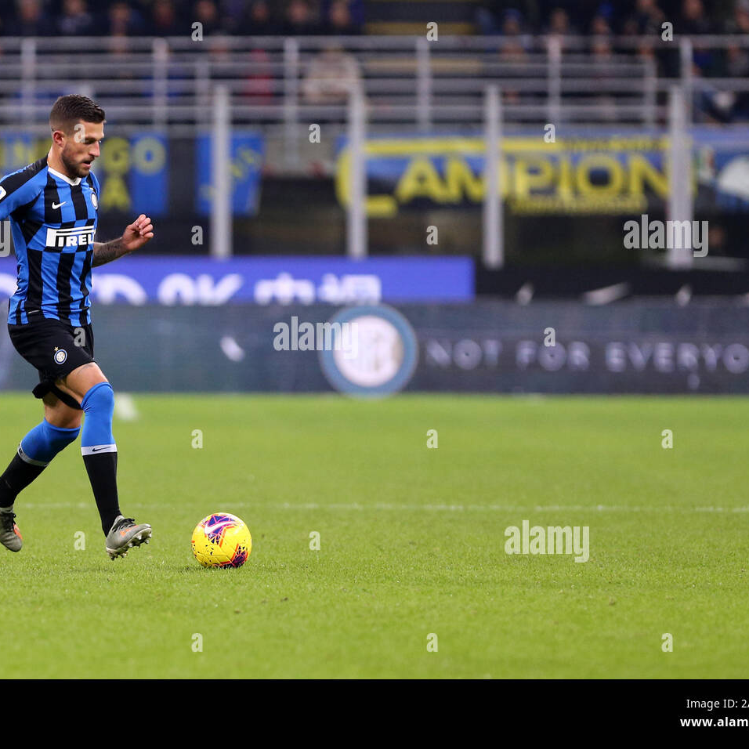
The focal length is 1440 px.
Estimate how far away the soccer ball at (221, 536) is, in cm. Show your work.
Endpoints: (191, 540), (251, 540)
Real size ≈ 26.4 cm
Size in the image = 251 − 191 = 60 px
Distance from the camera = focal length × real size / size in the image = 1440 × 26.4 / 60 = 633.6 cm
